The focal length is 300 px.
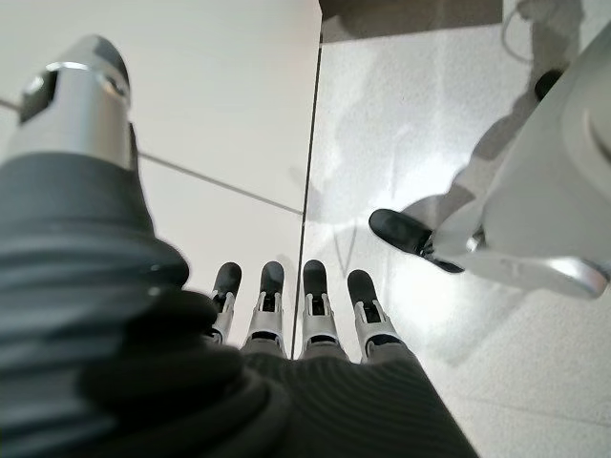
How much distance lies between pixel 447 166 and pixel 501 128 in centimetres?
11.3

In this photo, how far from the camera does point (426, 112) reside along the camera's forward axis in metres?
0.614

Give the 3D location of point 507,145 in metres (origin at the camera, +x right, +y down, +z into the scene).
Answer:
(0.407, -0.121, 0.563)

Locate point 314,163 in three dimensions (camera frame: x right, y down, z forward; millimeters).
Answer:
(65, -107, 662)

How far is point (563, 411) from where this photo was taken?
48.7 cm

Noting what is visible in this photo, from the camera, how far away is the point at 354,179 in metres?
0.632

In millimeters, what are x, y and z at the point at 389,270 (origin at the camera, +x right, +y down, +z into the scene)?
(203, 116, 591)

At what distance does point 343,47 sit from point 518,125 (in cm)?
38.1

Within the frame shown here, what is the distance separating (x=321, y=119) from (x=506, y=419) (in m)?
0.639

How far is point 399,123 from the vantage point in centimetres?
62.5

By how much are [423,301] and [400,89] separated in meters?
0.429

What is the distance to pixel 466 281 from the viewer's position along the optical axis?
550mm

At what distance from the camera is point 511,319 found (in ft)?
1.718

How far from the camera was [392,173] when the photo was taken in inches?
24.13

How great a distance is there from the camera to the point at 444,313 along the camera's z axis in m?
0.554

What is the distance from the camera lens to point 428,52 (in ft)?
2.063

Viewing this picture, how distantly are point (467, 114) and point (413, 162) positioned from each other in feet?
0.433

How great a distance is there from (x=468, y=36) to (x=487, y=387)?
2.144 feet
